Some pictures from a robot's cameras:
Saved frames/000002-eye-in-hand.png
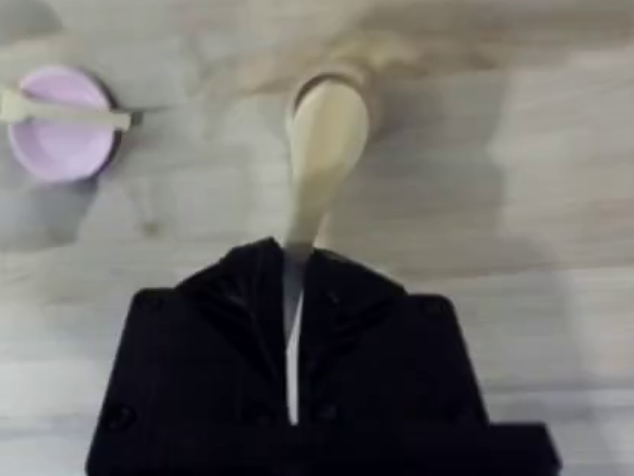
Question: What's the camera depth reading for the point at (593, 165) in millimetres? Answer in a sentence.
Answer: The point at (593, 165) appears at a camera distance of 372 millimetres.

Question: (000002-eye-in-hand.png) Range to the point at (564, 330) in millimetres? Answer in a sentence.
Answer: The picture puts the point at (564, 330) at a depth of 399 millimetres.

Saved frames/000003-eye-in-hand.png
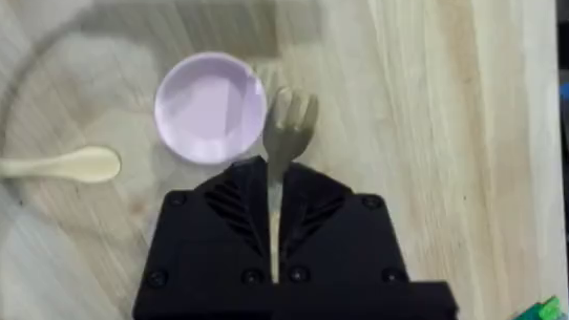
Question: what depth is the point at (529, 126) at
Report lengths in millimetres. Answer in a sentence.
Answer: The point at (529, 126) is at a depth of 388 millimetres.

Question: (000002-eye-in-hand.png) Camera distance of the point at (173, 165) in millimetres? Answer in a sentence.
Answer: Along the camera's viewing axis, the point at (173, 165) is 395 millimetres out.

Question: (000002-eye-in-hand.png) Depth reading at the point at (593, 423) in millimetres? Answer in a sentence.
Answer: The point at (593, 423) appears at a camera distance of 413 millimetres.

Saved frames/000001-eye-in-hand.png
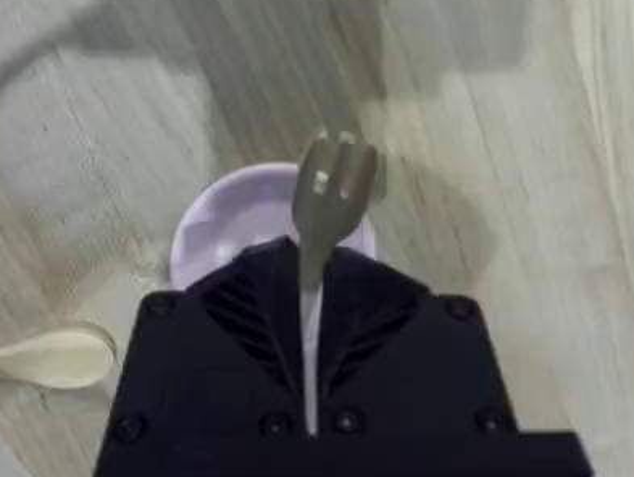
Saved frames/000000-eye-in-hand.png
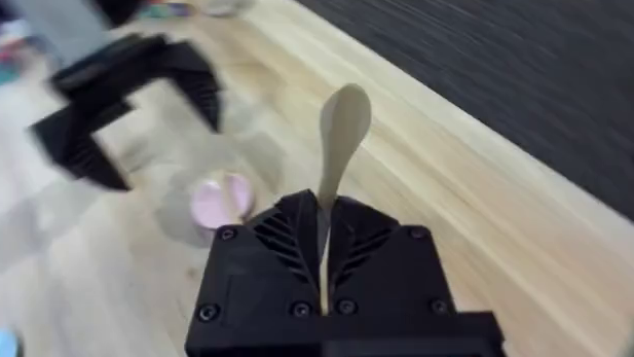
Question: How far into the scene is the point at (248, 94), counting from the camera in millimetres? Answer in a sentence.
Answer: Looking through the camera, the point at (248, 94) is about 589 millimetres away.

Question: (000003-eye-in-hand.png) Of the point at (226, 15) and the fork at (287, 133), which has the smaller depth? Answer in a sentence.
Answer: Between the point at (226, 15) and the fork at (287, 133), the lens is nearest to the fork at (287, 133).

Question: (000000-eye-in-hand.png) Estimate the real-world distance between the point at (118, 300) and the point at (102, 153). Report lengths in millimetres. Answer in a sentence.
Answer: Between the point at (118, 300) and the point at (102, 153), the distance is 198 millimetres.

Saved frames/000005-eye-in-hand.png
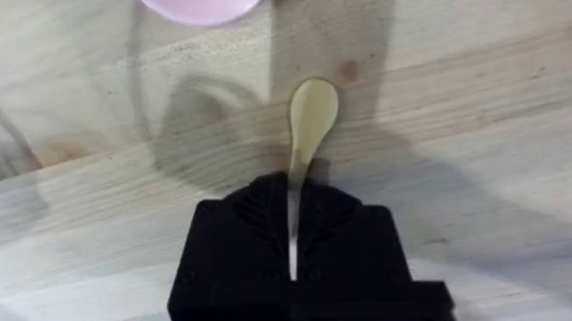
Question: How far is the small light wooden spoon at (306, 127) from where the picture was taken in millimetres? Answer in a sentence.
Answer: The distance between the camera and the small light wooden spoon at (306, 127) comes out to 198 millimetres.

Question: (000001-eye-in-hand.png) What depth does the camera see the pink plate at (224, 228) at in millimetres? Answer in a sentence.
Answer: The distance between the lens and the pink plate at (224, 228) is 225 millimetres.

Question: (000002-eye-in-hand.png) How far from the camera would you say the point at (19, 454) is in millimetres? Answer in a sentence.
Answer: The distance between the lens and the point at (19, 454) is 461 millimetres.

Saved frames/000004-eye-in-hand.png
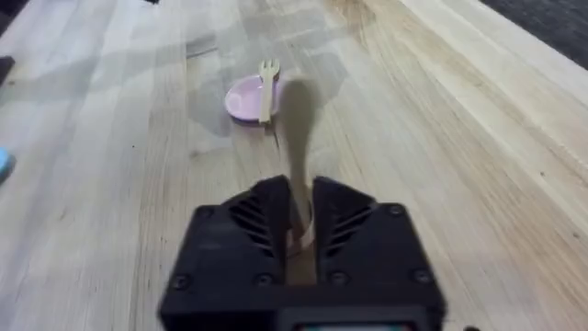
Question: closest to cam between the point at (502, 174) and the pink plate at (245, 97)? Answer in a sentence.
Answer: The point at (502, 174) and the pink plate at (245, 97) differ in depth, and the closer of them is the point at (502, 174).

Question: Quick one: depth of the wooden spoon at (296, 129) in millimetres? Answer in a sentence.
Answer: The range from the camera to the wooden spoon at (296, 129) is 342 millimetres.

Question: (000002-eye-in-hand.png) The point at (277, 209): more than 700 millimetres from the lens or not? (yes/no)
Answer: no

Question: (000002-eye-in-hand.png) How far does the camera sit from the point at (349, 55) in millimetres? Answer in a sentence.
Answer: The point at (349, 55) appears at a camera distance of 369 millimetres.

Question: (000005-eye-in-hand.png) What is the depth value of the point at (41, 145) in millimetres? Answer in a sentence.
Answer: From where the picture was taken, the point at (41, 145) is about 205 millimetres away.

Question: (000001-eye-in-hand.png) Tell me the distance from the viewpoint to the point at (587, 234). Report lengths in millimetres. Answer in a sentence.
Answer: The camera is separated from the point at (587, 234) by 260 millimetres.

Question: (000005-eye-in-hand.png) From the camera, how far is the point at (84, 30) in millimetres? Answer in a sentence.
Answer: As far as I can tell, the point at (84, 30) is 173 millimetres from the camera.

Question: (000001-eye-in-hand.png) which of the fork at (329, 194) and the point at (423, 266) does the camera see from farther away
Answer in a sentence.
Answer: Measured from the camera, the farther of the fork at (329, 194) and the point at (423, 266) is the point at (423, 266).

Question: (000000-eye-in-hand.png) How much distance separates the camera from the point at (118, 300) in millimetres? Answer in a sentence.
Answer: The point at (118, 300) is at a depth of 454 millimetres.

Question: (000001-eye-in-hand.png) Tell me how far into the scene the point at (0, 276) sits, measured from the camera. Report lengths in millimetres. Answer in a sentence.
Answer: The point at (0, 276) is at a depth of 222 millimetres.

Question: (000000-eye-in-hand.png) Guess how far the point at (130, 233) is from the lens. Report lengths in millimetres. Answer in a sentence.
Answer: Relative to the camera, the point at (130, 233) sits at a depth of 501 millimetres.

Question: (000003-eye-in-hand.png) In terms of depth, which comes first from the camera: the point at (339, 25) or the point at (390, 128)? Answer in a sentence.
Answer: In the comparison between the point at (339, 25) and the point at (390, 128), the closer to the camera is the point at (339, 25).

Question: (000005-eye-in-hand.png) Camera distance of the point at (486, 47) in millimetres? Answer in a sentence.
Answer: The camera sees the point at (486, 47) at a depth of 167 millimetres.

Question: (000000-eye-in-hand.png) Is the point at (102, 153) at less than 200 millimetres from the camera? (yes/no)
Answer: no

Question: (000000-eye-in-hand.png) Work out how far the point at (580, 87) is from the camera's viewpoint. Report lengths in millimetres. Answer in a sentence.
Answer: The distance from the camera to the point at (580, 87) is 1483 millimetres.

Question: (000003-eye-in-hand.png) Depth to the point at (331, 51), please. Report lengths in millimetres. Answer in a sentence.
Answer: The point at (331, 51) lies at roughly 295 millimetres from the camera.

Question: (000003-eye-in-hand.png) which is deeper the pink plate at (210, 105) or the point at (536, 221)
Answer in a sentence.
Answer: When the pink plate at (210, 105) and the point at (536, 221) are compared by camera distance, the farther is the point at (536, 221).

